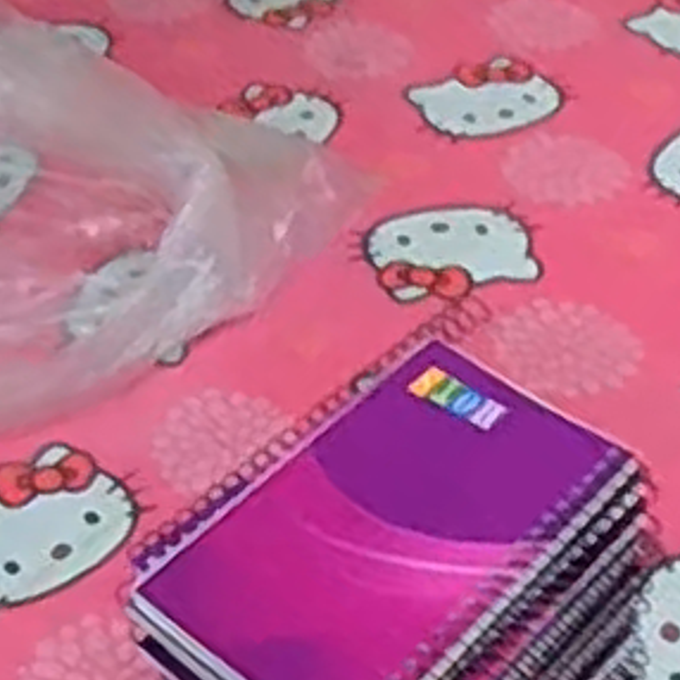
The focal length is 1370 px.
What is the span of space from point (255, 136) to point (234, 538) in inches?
16.34

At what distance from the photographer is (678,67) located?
2.645 ft

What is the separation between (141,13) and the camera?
88.5 cm

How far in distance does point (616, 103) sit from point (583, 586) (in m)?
0.43

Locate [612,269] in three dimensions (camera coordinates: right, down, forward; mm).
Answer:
(132, -34, 670)

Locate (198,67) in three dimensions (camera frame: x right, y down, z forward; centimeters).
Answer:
(-8.1, -15.6, 80.4)

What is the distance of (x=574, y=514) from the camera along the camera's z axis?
395mm

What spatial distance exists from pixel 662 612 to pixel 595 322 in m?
0.17

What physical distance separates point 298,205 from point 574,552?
0.33 m

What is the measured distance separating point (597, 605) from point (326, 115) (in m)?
0.44

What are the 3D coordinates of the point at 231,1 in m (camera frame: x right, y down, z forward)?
(-0.068, -0.214, 0.888)

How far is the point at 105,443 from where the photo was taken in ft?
1.97

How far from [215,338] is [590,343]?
17.3 cm

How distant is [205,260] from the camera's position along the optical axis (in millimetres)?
643

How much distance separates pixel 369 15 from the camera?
878mm

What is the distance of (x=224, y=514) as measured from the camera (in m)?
0.40

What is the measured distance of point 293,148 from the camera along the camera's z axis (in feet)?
2.52

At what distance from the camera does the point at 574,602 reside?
41.5 cm
